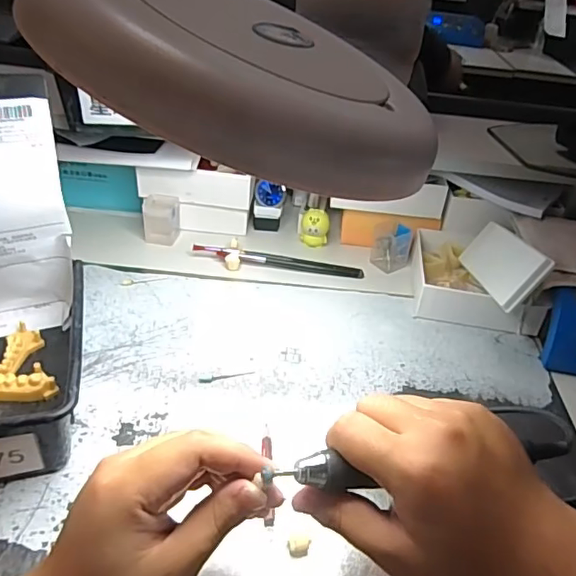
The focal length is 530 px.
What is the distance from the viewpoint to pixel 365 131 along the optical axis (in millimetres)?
227

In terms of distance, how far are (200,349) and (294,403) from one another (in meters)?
0.106

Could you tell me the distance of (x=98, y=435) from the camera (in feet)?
1.342

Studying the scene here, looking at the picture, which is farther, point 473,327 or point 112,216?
point 112,216

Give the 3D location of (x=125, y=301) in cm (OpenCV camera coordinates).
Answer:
(-16.2, 1.3, 53.9)

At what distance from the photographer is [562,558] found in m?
0.244

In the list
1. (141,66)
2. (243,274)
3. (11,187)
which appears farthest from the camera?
(243,274)

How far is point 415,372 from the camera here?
478 mm

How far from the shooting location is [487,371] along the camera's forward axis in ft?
1.601

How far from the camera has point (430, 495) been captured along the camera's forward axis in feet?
0.799

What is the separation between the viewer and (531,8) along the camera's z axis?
187.6 cm

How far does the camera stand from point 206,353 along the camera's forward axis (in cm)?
48.6

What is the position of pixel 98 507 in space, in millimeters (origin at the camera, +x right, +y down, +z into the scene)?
(-86, 99, 250)

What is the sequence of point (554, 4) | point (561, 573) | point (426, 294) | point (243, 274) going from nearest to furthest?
point (561, 573) < point (426, 294) < point (243, 274) < point (554, 4)

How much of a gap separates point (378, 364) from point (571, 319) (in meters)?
0.184

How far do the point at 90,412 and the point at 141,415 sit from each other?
39mm

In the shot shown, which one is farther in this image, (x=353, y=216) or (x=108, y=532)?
(x=353, y=216)

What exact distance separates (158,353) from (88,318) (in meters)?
0.085

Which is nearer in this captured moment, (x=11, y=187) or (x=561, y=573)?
(x=561, y=573)

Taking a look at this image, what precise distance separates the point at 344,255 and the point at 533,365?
0.246 m

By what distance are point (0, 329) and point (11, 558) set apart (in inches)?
8.32

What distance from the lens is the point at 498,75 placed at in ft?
5.121

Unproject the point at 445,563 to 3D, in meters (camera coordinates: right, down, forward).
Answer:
(0.072, 0.125, 0.243)
